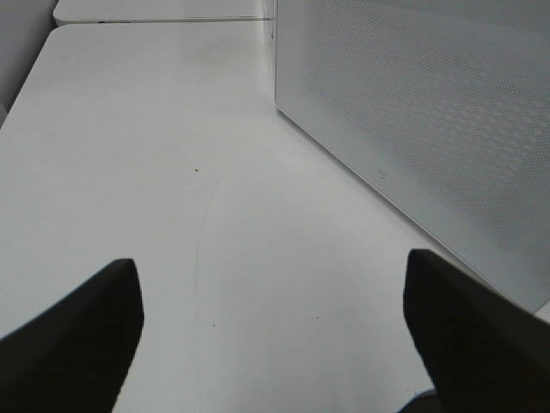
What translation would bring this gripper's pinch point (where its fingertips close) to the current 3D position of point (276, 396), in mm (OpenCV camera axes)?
(2, 131, 214)

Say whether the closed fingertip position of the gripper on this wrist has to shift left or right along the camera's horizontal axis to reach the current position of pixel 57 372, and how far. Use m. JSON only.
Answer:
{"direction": "left", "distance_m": 0.039}

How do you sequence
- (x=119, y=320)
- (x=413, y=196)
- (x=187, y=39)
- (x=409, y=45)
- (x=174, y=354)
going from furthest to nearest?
(x=187, y=39) > (x=413, y=196) > (x=174, y=354) > (x=409, y=45) > (x=119, y=320)

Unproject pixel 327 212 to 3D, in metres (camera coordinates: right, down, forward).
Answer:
(0.058, 0.026, 0.452)

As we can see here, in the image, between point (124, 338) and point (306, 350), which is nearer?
point (124, 338)

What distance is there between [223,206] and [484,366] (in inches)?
15.27

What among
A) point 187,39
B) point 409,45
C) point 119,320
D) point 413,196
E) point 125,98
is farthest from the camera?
point 187,39

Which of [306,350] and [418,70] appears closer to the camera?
[418,70]

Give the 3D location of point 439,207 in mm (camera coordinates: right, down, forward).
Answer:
(145, 18, 371)

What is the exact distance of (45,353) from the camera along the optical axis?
7.5cm

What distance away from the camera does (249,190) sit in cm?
47.2

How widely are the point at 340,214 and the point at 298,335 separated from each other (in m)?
0.139

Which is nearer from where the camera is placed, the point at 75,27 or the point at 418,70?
the point at 418,70

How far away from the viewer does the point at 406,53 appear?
12.70 inches

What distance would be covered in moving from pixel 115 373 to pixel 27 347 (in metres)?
0.032

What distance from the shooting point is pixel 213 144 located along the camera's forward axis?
520 mm

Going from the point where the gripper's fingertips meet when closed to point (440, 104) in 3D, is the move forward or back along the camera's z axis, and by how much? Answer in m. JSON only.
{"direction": "forward", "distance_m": 0.196}

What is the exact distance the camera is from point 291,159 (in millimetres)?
503

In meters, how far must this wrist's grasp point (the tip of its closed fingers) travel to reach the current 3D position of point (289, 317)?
0.268

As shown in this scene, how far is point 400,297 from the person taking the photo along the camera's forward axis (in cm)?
38.8

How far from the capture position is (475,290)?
0.311 ft

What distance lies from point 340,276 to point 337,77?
0.621ft

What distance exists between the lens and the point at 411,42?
1.030 ft

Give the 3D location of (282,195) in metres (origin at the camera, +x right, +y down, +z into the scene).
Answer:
(0.010, 0.009, 0.467)

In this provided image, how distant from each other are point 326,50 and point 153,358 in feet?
1.028

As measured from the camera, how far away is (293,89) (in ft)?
1.600

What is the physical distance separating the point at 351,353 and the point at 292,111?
0.281 metres
